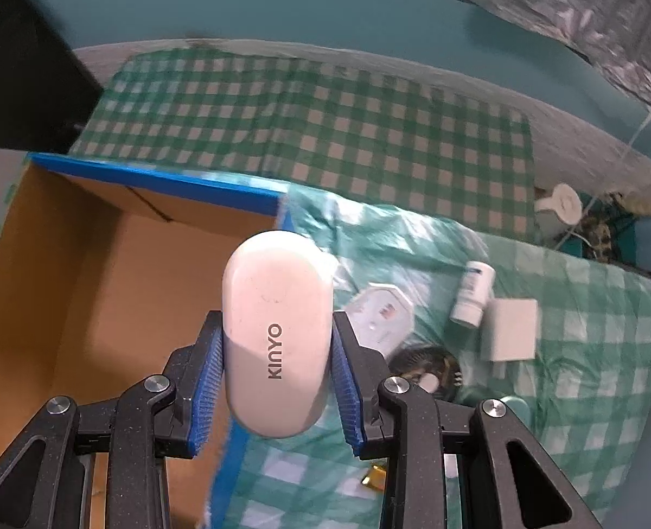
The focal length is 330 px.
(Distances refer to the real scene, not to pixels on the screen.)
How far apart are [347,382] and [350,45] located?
30.73 inches

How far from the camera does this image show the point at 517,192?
2.106 feet

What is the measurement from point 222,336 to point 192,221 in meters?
0.18

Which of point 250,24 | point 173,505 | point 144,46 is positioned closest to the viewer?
point 173,505

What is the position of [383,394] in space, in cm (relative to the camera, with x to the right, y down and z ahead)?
(1.5, 3.2, 7.8)

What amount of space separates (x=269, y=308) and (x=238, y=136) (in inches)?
26.55

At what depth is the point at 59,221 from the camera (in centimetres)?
23.4

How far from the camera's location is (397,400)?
7.5cm

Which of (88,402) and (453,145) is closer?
(88,402)

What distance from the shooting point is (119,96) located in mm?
711

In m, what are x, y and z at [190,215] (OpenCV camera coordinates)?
(-0.107, -0.038, 0.248)

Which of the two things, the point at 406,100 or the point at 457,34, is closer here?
the point at 457,34

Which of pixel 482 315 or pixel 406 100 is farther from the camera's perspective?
pixel 406 100

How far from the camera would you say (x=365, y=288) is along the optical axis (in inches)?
10.04

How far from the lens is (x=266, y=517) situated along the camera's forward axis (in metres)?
0.23

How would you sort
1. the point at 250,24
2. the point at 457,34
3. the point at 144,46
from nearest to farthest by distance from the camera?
1. the point at 457,34
2. the point at 250,24
3. the point at 144,46

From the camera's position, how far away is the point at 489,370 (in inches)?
10.22

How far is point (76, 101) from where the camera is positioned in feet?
2.75

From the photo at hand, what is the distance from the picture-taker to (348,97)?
0.69 m

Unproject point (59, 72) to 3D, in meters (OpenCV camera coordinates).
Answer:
(-0.864, -0.633, 0.704)

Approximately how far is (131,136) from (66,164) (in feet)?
2.10

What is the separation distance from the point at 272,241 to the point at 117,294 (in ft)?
0.81

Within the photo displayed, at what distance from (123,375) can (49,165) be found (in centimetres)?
19.8
